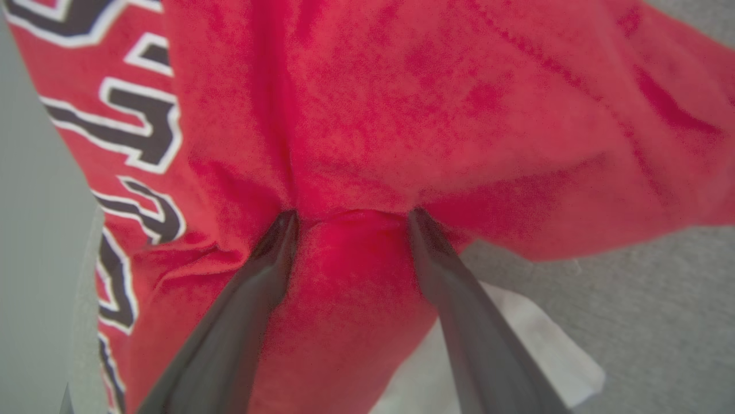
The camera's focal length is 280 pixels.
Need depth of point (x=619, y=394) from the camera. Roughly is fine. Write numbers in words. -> nine centimetres
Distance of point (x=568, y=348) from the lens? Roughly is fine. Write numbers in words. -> nine centimetres
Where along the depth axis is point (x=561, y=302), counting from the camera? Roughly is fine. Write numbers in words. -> ten centimetres
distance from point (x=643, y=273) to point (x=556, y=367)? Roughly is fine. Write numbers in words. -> four centimetres
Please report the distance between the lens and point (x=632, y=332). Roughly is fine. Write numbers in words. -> nine centimetres
